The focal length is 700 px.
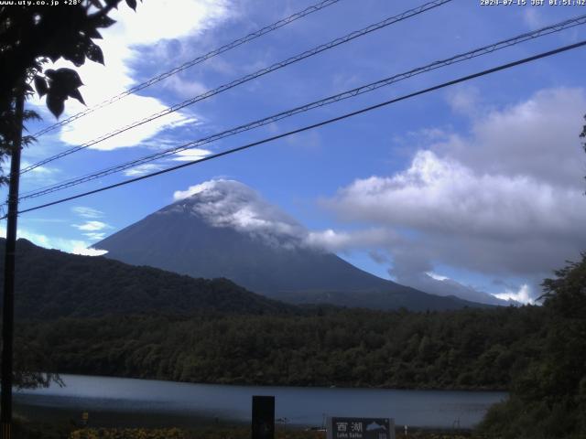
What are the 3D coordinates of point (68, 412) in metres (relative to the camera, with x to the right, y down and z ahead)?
(-13.23, 11.39, 41.28)

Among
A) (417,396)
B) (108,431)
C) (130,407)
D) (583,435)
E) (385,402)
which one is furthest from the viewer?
(417,396)

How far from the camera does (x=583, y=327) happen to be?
18.6 meters

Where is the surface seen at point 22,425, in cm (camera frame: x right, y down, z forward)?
(-734, 560, 1903)

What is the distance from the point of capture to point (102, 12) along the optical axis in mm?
3641

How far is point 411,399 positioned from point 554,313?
5629 cm

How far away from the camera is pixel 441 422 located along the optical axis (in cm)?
4391

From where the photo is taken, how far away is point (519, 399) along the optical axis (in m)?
22.0

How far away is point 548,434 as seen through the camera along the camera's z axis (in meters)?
18.0

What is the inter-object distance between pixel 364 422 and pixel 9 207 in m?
9.64

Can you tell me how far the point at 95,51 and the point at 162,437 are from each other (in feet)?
55.3

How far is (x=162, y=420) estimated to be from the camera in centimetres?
3866

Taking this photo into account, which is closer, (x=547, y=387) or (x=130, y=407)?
(x=547, y=387)

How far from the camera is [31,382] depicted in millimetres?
21766

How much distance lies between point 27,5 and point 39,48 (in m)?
0.44

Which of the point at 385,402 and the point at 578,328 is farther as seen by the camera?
the point at 385,402

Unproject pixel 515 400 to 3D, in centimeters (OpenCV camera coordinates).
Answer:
(728, 593, 2300)

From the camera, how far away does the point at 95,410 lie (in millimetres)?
45750

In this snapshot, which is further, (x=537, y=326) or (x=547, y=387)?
(x=537, y=326)

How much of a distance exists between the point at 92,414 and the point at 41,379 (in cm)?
1952

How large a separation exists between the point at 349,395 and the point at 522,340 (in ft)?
65.8

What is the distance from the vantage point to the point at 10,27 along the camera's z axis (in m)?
3.80

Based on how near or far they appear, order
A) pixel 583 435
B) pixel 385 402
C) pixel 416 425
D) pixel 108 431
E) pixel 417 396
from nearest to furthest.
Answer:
1. pixel 583 435
2. pixel 108 431
3. pixel 416 425
4. pixel 385 402
5. pixel 417 396
